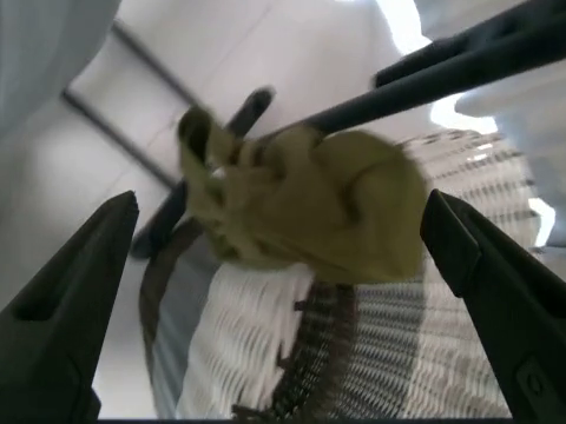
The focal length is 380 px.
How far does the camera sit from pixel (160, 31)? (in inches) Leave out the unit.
26.5
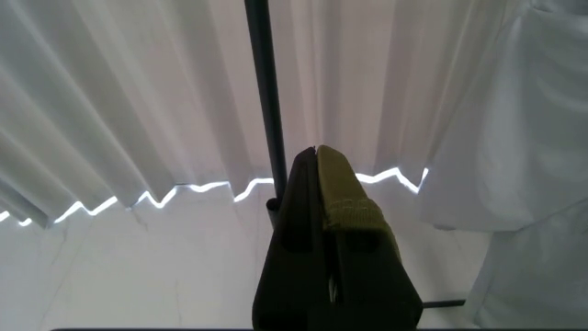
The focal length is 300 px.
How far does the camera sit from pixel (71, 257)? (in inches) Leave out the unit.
49.8
